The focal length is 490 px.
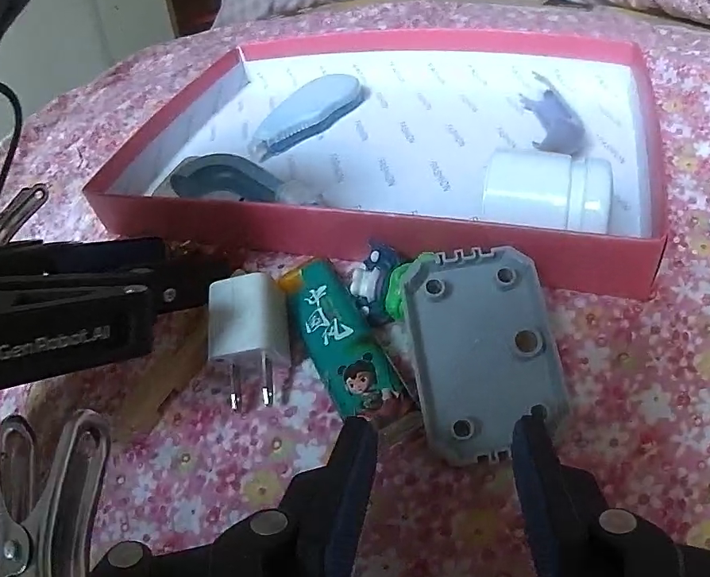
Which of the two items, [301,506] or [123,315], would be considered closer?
[301,506]

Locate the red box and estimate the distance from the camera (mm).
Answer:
(360, 237), 183 mm

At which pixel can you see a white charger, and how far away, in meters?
(246, 327), 0.161 meters

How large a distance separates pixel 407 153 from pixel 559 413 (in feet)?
0.501

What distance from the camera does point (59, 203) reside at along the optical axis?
0.314 metres

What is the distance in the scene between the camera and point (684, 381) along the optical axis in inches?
5.16

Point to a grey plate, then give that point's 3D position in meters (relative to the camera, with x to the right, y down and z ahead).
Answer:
(487, 351), at (0.040, 0.020, 0.146)

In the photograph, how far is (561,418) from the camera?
13.3cm

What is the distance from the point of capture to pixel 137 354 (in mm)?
130

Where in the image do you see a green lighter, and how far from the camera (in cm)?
(344,351), 16.2 cm

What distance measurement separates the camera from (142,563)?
0.068 meters

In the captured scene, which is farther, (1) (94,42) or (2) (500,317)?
(1) (94,42)

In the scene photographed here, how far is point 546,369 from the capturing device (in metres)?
0.141

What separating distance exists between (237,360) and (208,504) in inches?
1.97

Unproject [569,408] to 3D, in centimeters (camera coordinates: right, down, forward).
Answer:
(6.4, 3.7, 13.4)

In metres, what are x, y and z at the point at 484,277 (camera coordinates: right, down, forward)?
(0.042, -0.004, 0.155)

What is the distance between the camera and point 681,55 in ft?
1.114

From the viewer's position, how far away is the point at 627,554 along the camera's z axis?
0.060 m

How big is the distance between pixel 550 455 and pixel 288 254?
0.146 meters

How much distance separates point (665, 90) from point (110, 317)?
307 mm
